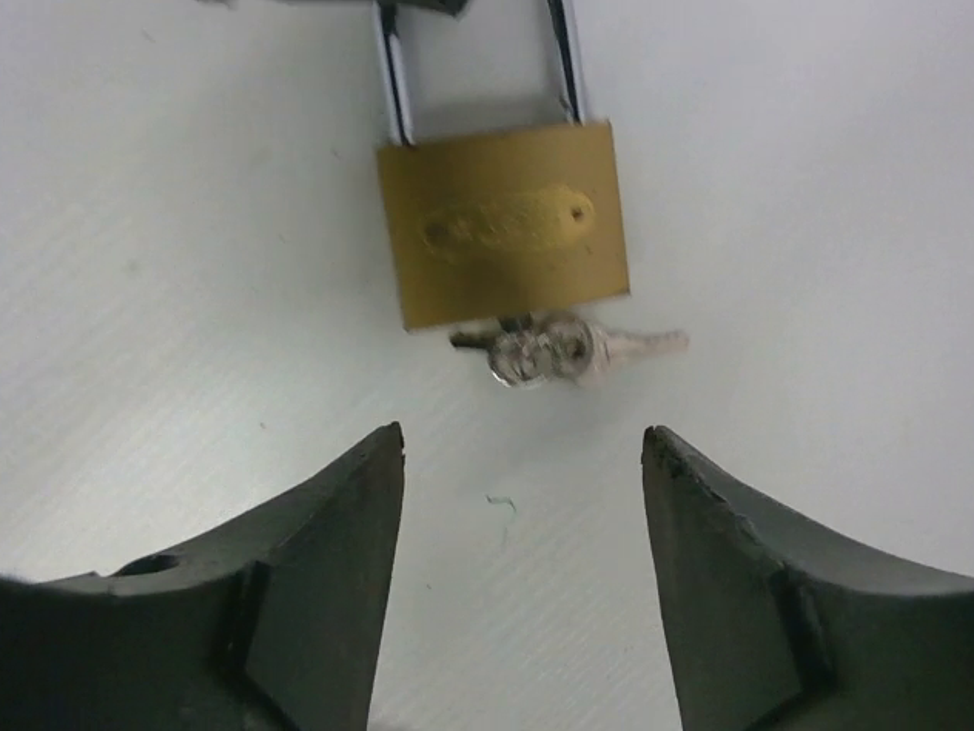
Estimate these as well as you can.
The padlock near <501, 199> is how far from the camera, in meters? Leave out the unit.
0.181
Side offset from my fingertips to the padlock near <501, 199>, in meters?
0.006 left
